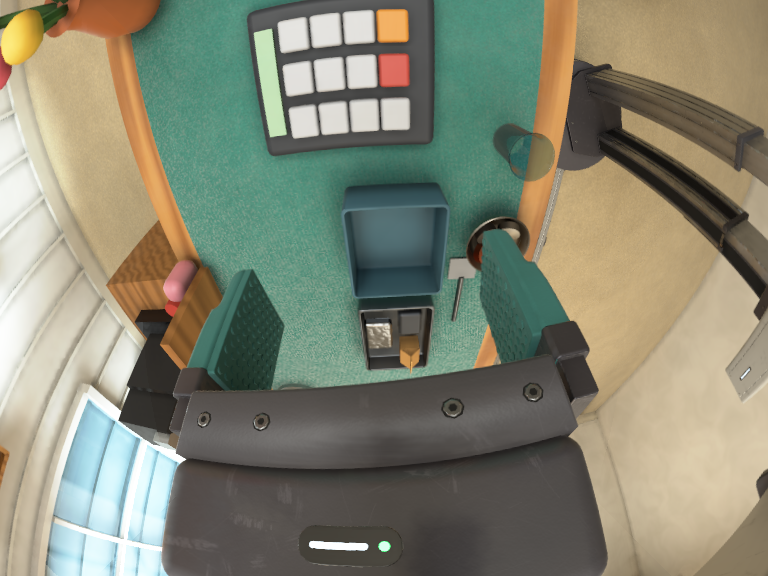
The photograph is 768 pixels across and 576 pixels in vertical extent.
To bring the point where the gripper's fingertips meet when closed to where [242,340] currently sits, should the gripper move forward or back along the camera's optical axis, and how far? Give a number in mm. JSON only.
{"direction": "back", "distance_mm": 25}

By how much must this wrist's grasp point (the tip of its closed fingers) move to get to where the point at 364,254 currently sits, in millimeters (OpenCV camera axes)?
(-29, -58, 415)

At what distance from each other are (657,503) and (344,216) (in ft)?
14.398

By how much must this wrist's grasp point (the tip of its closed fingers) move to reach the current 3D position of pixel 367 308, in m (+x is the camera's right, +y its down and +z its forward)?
(-0.026, 0.041, 0.458)

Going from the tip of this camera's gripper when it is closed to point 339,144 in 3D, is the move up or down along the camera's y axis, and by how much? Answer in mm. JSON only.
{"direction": "up", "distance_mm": 196}

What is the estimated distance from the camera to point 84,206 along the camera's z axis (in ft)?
3.782

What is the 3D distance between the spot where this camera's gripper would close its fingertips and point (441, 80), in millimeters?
363

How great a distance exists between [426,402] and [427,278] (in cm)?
48.5

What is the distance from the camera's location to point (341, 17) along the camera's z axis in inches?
10.64

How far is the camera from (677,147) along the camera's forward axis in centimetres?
104.9

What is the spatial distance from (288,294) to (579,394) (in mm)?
596

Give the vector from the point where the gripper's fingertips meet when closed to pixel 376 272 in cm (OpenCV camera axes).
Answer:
(-0.8, -2.6, 42.6)

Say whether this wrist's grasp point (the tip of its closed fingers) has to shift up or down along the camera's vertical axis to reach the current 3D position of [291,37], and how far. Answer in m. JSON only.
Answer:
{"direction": "up", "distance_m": 0.299}

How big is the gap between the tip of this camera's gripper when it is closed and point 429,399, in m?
0.075

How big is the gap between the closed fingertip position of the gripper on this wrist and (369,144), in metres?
0.329

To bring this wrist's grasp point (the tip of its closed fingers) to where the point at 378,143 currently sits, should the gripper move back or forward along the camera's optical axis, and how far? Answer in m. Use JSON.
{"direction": "forward", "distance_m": 0.263}

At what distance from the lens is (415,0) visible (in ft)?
0.843

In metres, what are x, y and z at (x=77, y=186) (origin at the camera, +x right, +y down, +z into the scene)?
(-1.743, -0.577, 1.061)

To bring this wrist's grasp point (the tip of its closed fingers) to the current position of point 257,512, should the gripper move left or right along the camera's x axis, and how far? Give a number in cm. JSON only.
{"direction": "left", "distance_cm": 2.0}

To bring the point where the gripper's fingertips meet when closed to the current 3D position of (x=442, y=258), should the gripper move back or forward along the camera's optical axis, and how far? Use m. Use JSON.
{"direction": "forward", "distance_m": 0.335}
